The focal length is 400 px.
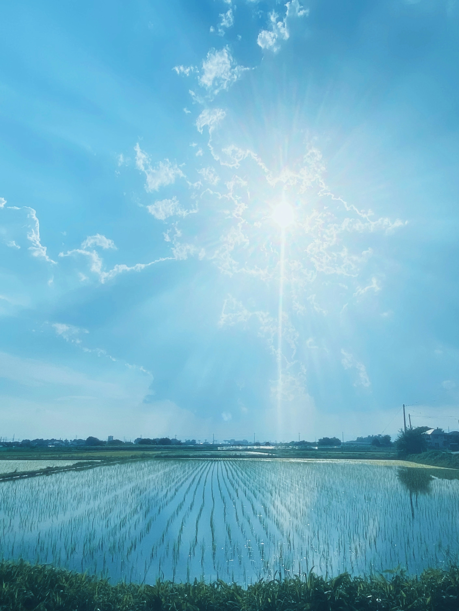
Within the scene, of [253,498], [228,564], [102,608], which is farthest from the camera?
[253,498]

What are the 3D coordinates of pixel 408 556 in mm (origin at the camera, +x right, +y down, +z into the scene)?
(4262, 5972, 9562)

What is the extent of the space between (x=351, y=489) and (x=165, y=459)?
26.5 metres

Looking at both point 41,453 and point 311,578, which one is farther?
point 41,453

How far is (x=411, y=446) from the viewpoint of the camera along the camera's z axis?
48.6 m

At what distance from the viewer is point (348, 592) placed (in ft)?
21.1

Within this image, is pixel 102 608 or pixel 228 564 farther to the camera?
pixel 228 564

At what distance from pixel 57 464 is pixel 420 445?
132 feet

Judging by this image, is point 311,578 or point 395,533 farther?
point 395,533

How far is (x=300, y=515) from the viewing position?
13484 millimetres

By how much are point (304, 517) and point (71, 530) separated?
727 cm

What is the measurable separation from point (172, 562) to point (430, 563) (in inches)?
227

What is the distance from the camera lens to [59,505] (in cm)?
1545

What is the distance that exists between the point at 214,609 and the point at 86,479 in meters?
19.7

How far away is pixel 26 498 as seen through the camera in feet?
54.7

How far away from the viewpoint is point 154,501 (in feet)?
52.6

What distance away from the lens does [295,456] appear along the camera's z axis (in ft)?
164

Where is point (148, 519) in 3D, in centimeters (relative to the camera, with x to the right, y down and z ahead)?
(-259, 688, 1295)

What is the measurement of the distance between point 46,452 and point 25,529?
46.9m

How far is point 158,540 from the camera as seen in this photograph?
1055 centimetres

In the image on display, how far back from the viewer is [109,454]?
49125 millimetres

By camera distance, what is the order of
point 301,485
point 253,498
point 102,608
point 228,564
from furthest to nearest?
point 301,485
point 253,498
point 228,564
point 102,608

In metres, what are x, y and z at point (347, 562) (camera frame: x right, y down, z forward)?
(2.62, 5.70, 8.91)
